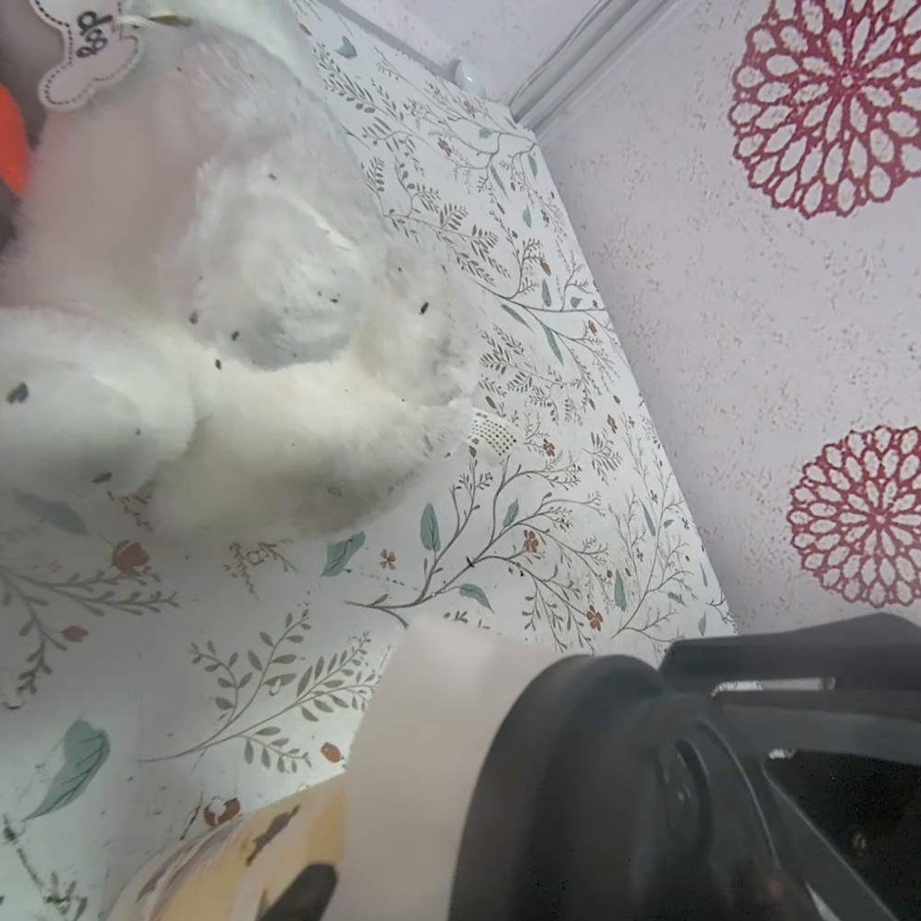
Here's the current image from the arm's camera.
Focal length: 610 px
Measuring the gap starting at the plush dog and ending at the gripper, which direction would the ruler point, from the camera's view, right or left?
A. right B. left
Answer:
A
If the plush dog were slid straight up to the top edge of the photo, would it still be in the left half?
A. no B. yes
Answer:
B
